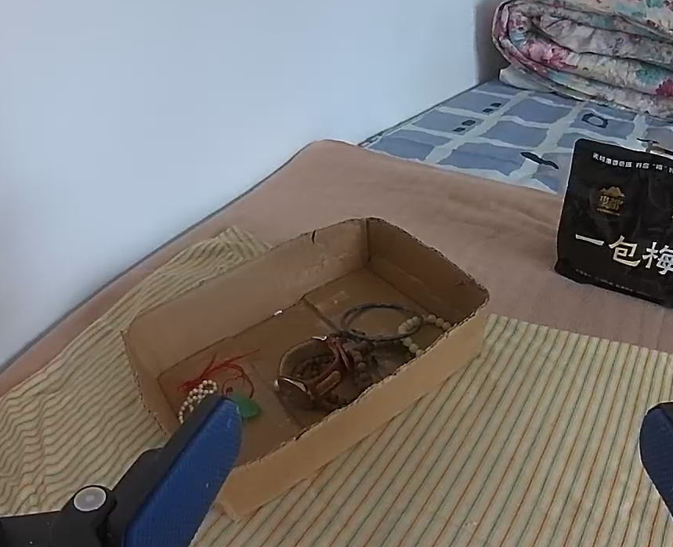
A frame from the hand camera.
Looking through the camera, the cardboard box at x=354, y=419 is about 30.9 centimetres away.
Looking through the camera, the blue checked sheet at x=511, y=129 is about 86.7 centimetres away.
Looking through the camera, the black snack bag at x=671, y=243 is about 38.5 centimetres away.
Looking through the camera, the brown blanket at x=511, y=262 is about 49.9 centimetres away.
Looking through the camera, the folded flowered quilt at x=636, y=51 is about 89.0 centimetres away.
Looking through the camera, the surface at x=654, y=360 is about 35.0 centimetres away.
